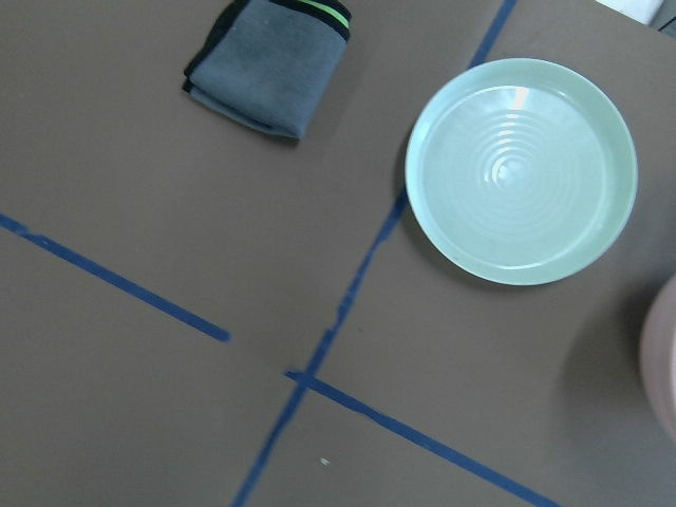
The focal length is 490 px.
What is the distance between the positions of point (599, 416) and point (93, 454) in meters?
0.415

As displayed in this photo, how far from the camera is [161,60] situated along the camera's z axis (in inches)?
16.47

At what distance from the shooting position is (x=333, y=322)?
404 millimetres

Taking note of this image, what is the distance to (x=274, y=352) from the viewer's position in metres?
0.403

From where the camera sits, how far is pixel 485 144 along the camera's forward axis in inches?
16.05

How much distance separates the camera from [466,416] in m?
0.399

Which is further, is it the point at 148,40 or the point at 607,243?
the point at 148,40

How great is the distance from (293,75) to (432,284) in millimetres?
206

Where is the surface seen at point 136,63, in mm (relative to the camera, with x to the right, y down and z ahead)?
(-174, -161, 418)

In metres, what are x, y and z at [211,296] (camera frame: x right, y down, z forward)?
(-0.106, 0.037, 0.406)

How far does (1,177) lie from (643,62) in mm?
556

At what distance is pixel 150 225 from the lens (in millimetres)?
410

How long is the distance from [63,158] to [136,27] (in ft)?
0.422

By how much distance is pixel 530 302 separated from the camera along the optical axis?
40.5cm

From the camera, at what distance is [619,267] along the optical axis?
40.7 centimetres

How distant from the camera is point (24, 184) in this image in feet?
1.352

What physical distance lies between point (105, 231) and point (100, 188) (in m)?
0.037

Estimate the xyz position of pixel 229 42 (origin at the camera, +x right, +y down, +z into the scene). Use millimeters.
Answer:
(-90, -173, 403)

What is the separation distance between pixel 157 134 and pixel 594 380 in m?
0.418
